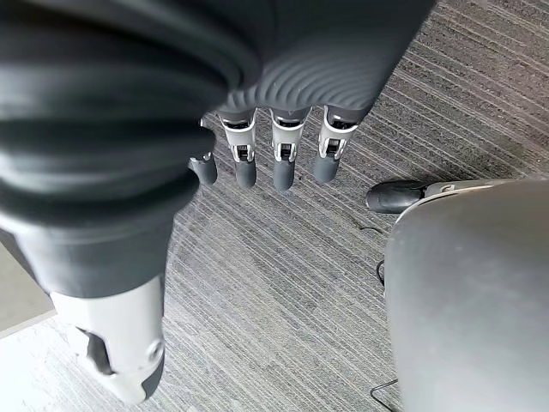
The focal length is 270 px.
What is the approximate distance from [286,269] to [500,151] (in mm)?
511

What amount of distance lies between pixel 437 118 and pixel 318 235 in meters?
0.345

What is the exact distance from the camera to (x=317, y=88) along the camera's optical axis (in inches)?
3.35

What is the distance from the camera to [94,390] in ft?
4.200

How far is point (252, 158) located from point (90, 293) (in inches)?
5.21

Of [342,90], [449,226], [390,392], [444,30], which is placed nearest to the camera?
[342,90]

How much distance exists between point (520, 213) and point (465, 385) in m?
0.089

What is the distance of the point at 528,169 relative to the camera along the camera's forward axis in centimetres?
50.9

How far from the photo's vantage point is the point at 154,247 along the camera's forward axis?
6.2cm

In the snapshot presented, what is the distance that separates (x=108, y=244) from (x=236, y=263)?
734 millimetres

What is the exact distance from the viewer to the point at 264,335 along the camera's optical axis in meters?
0.784

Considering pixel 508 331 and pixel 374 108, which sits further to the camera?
pixel 374 108

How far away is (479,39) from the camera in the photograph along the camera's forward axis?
495mm

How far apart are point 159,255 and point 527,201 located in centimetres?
18.5

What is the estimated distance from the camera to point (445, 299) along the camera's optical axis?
0.456 feet

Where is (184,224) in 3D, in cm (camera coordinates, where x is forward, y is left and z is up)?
(83.0, 23.7, -1.3)

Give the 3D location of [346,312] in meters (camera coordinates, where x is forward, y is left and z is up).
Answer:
(0.667, -0.209, -0.226)

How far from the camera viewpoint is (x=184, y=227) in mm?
831

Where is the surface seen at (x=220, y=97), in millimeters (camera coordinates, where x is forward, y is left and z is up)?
(64, 9, 29)

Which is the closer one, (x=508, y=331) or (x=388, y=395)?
(x=508, y=331)

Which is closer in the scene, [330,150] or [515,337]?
[515,337]

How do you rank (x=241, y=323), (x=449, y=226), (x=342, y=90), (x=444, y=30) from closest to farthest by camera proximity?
(x=342, y=90) → (x=449, y=226) → (x=444, y=30) → (x=241, y=323)

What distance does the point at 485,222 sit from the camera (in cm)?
14.4
